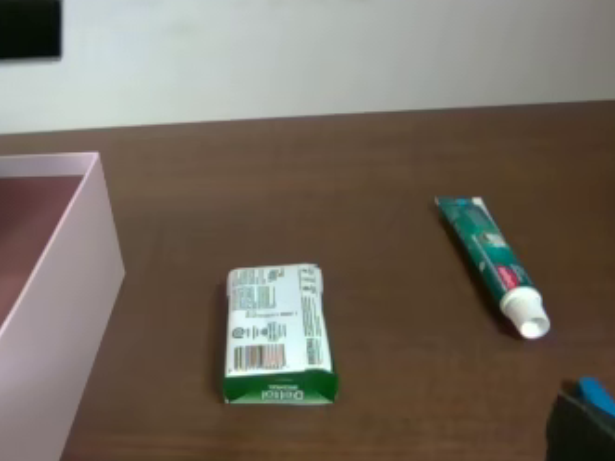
> I'm curious, is the green soap packet wider than 12 cm? Yes or no?
No.
> Relative to the green soap packet at (277, 339), where is the teal toothpaste tube at (463, 209) along the camera's left/right, up/down and forward/back axes? A rough figure will do.
Right by 14 cm / up by 7 cm / forward by 11 cm.
